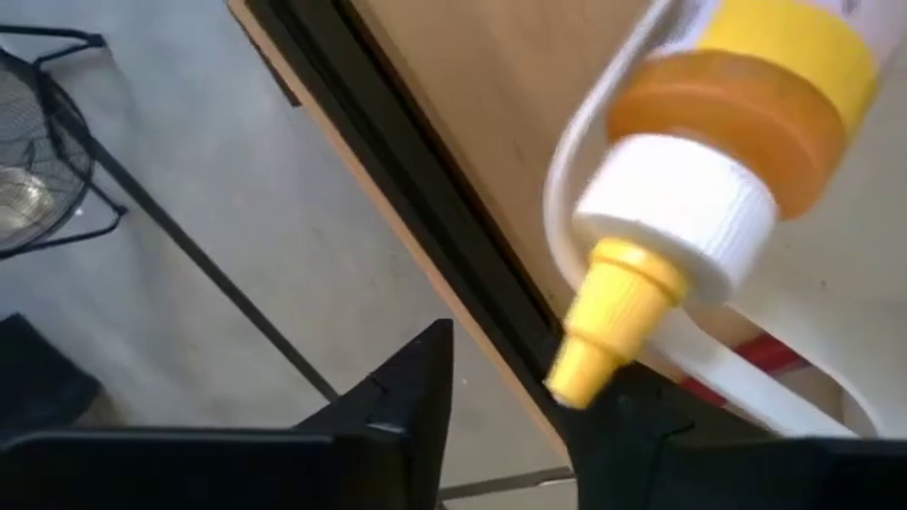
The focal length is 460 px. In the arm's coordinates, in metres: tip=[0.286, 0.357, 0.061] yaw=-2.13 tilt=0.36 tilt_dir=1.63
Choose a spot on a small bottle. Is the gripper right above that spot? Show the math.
Small bottle: at (716, 156)
Spot straight below the gripper: (539, 225)
Gap right in the picture ≈ 0.031 m
Gap up in the picture ≈ 0.054 m
Picture right, in the arm's axes = (cos(yaw), sin(yaw)) = (cos(-2.13), sin(-2.13)) = (-0.531, -0.848)
Picture up, in the arm's axes = (-sin(yaw), cos(yaw)) = (0.848, -0.531)
Move = gap right × picture right + gap up × picture up = 0.031 × (-0.531, -0.848) + 0.054 × (0.848, -0.531) = (0.029, -0.055) m
Target = tip + move = (0.286, 0.357) + (0.029, -0.055) = (0.315, 0.302) m
Length of the move = √(0.029² + (-0.055)²) = 0.062 m
Lined up (within 0.02 m)? 0.062 ≥ 0.02, so no
